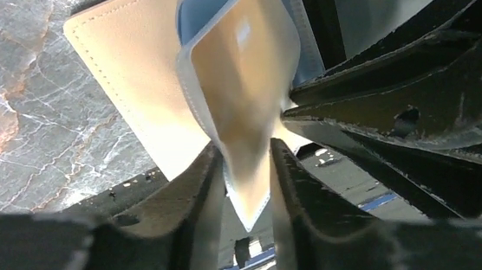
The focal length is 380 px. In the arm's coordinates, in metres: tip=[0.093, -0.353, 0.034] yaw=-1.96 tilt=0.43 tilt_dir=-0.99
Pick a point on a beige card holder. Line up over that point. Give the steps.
Beige card holder: pixel (122, 33)
Going straight down, the gripper lands at: (247, 148)
Error right in the picture ≈ -0.042 m
Error up in the picture ≈ 0.043 m
Picture right, in the arm's axes = (cos(yaw), sin(yaw)) = (cos(-1.96), sin(-1.96)) = (-0.379, -0.925)
Picture up, in the arm's axes = (-sin(yaw), cos(yaw)) = (0.925, -0.379)
Move = error right × picture right + error up × picture up = -0.042 × (-0.379, -0.925) + 0.043 × (0.925, -0.379) = (0.056, 0.023) m
Goal = tip + move = (0.093, -0.353) + (0.056, 0.023) = (0.149, -0.330) m
Distance to move = √(0.056² + 0.023²) = 0.061 m
Lined up before the move (within 0.02 m)? 0.061 ≥ 0.02, so no
